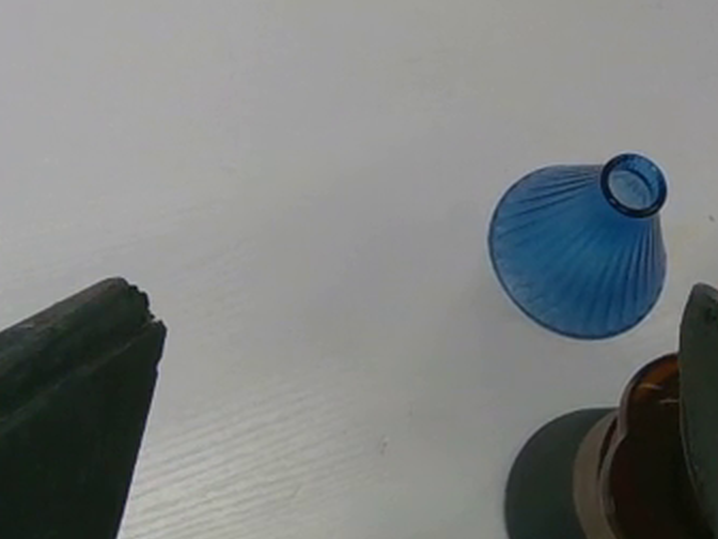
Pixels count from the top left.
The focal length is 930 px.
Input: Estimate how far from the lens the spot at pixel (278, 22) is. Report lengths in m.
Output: roughly 0.500 m
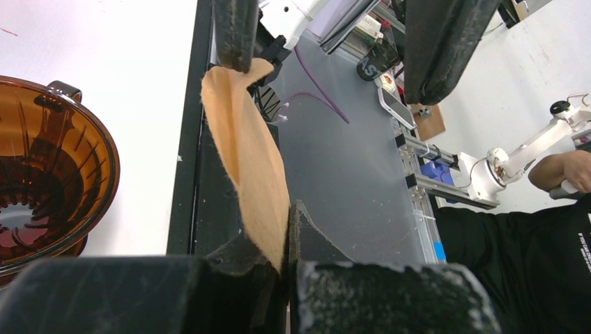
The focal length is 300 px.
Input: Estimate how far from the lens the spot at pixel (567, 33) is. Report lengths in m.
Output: roughly 1.854 m
